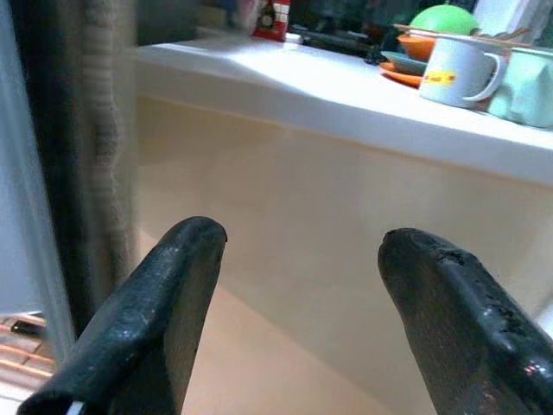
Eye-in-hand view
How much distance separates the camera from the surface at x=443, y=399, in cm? 7.0
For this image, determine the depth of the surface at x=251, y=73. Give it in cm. 36.8
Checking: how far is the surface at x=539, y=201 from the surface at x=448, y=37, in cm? 22.7
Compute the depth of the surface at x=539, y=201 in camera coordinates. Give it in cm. 35.2
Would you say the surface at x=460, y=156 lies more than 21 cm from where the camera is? yes
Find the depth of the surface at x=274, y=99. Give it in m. 0.335
